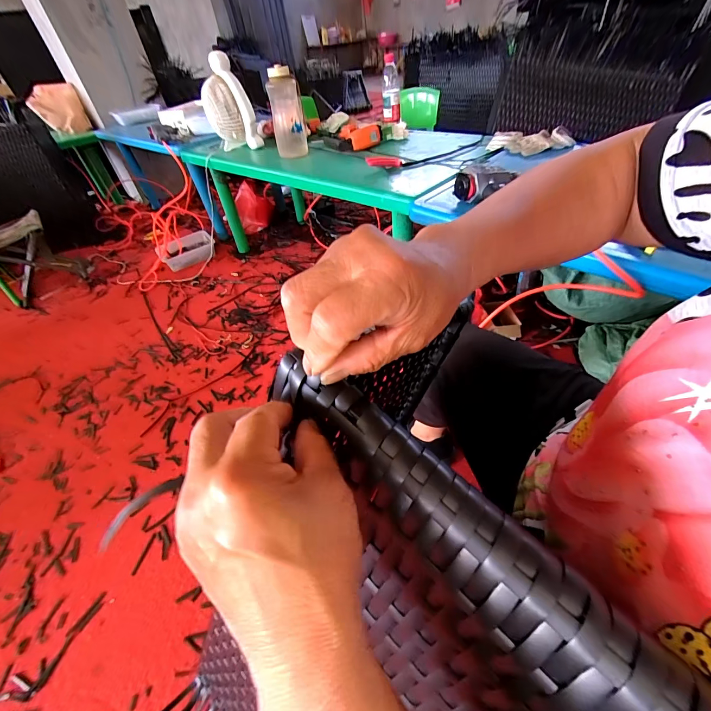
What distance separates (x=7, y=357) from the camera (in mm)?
1391

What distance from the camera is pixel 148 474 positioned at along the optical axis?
2.987 feet

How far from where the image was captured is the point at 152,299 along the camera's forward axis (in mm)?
1613

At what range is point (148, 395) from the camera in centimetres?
113.2

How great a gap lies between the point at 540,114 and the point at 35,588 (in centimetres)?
220.6

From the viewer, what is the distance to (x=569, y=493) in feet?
0.777

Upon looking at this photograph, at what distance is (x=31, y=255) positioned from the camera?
67.63 inches

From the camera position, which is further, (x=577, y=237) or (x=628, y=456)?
(x=577, y=237)

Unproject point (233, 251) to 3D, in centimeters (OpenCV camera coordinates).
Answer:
(-69.8, -59.8, 192.4)

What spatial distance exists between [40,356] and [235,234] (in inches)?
39.65

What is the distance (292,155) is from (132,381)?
1021 millimetres

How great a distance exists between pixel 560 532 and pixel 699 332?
15.2cm

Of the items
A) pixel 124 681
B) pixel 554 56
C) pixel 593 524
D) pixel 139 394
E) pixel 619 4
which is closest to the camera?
pixel 593 524

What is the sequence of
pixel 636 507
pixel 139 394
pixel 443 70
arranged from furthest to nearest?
1. pixel 443 70
2. pixel 139 394
3. pixel 636 507

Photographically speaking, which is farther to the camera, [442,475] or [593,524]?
[593,524]

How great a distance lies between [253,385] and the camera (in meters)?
1.116

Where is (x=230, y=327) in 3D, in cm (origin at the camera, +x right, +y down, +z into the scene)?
(-50.4, -11.5, 136.0)

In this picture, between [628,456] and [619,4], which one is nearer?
[628,456]

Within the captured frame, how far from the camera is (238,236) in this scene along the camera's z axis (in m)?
1.801

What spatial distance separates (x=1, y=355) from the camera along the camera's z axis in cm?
141.0

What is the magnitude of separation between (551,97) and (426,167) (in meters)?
0.841

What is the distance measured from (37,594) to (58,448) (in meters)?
0.421

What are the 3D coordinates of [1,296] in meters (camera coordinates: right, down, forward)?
(-1.855, -0.309, 1.761)
